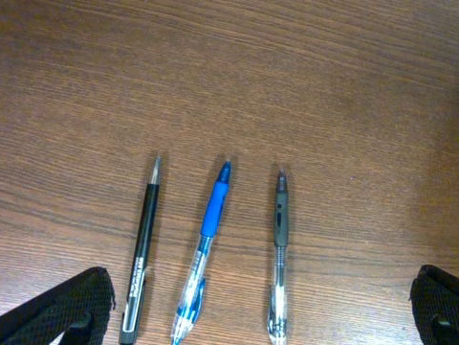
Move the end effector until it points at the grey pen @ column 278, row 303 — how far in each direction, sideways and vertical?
1 centimeter right; 12 centimeters down
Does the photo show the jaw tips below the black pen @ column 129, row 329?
no
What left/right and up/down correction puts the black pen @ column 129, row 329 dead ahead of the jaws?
10 centimeters left; 12 centimeters down
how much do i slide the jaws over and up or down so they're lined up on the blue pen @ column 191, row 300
6 centimeters left; 11 centimeters down
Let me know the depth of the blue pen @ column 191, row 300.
23 centimeters
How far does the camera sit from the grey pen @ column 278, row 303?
23 centimeters
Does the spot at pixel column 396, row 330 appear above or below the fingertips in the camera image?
below
